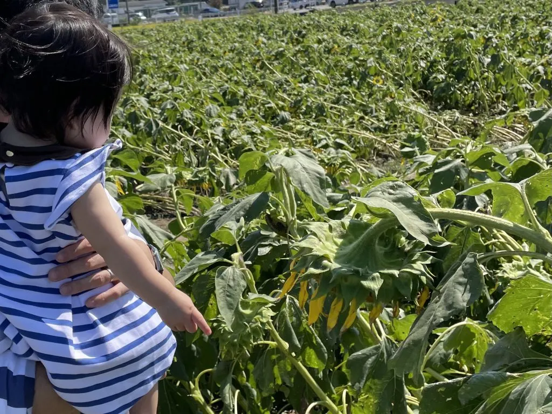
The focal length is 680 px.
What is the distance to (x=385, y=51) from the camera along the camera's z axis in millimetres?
6195

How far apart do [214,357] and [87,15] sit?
77cm

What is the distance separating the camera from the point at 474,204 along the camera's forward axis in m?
1.50

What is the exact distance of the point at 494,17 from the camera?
310 inches

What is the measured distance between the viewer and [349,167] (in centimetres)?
261

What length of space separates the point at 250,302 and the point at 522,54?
16.9ft

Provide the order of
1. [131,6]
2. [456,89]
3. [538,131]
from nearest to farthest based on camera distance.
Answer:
[538,131]
[456,89]
[131,6]

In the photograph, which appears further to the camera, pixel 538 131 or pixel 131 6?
pixel 131 6

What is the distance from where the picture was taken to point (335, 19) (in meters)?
11.6

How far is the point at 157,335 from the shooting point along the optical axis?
3.67ft

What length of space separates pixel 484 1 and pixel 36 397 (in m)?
13.5

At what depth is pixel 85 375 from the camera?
1023 millimetres

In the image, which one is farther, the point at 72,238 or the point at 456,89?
the point at 456,89

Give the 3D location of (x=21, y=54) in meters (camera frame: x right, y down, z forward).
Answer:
(-0.38, -0.23, 1.03)

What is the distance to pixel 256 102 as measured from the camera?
197 inches

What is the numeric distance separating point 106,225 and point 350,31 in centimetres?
904

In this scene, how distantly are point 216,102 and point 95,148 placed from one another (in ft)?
13.0

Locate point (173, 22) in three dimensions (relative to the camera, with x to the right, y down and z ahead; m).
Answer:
(-3.58, -6.47, 23.84)

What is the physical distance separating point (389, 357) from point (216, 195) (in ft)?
5.44

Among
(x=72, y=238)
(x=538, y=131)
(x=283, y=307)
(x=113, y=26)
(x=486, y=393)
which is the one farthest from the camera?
(x=113, y=26)

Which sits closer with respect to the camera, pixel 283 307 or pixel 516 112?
pixel 283 307

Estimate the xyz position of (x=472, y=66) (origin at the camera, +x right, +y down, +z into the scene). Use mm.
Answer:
(1526, -1095, 5281)

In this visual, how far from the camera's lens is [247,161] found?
4.89 feet
